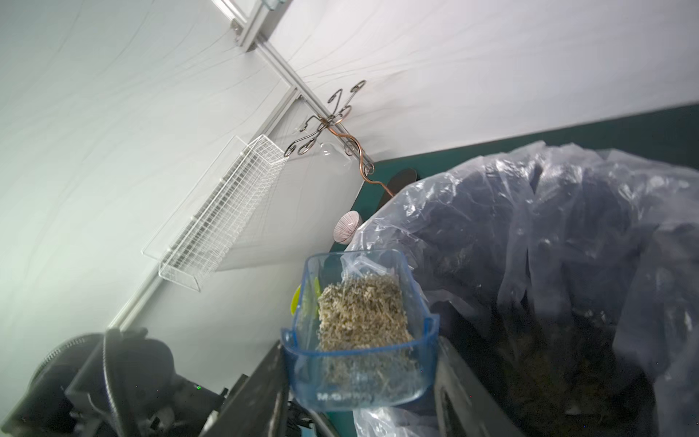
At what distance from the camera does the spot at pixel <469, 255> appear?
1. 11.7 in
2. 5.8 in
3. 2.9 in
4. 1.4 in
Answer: 1.
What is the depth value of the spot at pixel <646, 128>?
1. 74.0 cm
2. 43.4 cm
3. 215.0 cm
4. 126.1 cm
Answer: 2.
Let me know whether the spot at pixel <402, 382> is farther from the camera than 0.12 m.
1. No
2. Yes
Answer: 1.
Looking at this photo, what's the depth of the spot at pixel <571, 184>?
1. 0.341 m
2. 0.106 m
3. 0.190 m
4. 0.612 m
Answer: 3.
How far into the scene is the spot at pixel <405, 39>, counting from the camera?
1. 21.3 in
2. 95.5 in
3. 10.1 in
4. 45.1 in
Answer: 1.
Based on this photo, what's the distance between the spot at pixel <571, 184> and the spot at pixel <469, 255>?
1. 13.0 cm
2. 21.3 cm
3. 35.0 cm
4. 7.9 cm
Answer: 1.
